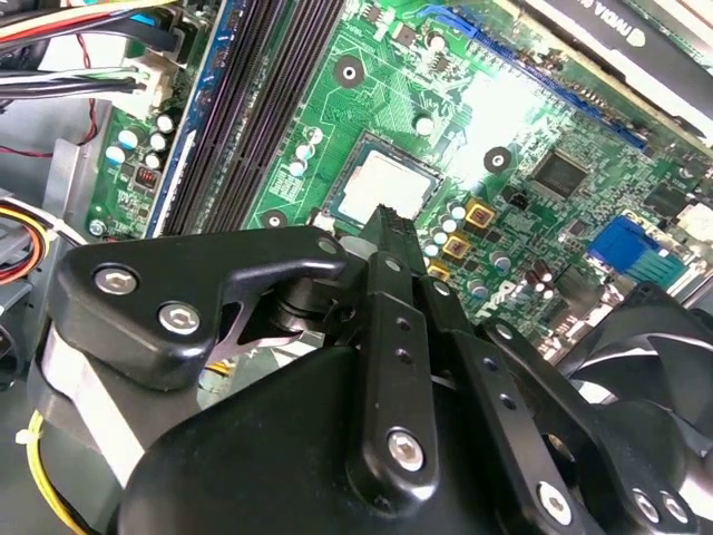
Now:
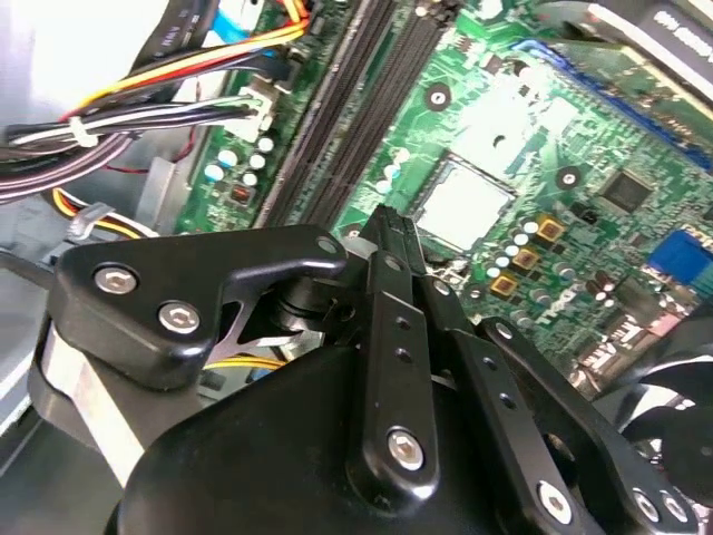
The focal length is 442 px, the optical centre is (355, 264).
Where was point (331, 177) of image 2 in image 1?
[240, 160]
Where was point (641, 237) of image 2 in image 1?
[580, 224]
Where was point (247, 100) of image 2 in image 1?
[132, 73]
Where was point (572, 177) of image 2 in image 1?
[500, 159]
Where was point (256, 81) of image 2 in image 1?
[148, 55]
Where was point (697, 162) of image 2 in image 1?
[632, 141]
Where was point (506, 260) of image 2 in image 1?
[435, 248]
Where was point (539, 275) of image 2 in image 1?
[476, 265]
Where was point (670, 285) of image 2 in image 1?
[613, 276]
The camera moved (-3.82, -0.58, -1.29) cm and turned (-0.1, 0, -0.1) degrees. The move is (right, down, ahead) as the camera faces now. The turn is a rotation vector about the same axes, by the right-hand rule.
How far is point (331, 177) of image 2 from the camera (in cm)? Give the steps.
Same point in image 1: (240, 160)
Lens distortion: small
Corrected for the turn = (240, 160) rotated by (0.1, 0, 0.1) degrees = (240, 159)
Parallax in x = 240 − 331 = -91 px
Pixels from centre = 240 − 355 = -115 px
Depth = (focal length × move right − pixels from centre × move ahead) ÷ parallax = (442 × (-3.82) − (-115) × (-1.29)) ÷ (-91) = (-1688.44 − 148.35) ÷ (-91) = -1836.79 ÷ (-91) = 20.2 cm
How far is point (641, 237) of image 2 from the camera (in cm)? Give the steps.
Same point in image 1: (580, 224)
Lens distortion: small
Corrected for the turn = (580, 224) rotated by (0.1, 0, 0.1) degrees = (580, 224)
Parallax in x = 580 − 641 = -61 px
Pixels from centre = 580 − 355 = 225 px
Depth = (focal length × move right − pixels from centre × move ahead) ÷ parallax = (442 × (-3.82) − 225 × (-1.29)) ÷ (-61) = (-1688.44 − (-290.25)) ÷ (-61) = -1398.19 ÷ (-61) = 22.9 cm
